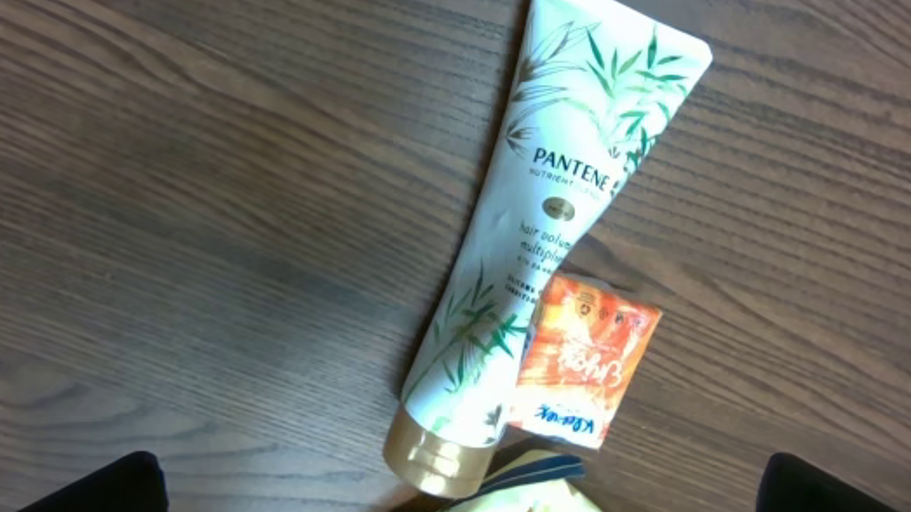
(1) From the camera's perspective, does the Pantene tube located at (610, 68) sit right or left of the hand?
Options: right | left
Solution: right
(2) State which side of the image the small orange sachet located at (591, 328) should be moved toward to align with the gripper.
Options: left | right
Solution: left
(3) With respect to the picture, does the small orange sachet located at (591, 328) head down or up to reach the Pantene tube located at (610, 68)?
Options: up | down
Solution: up
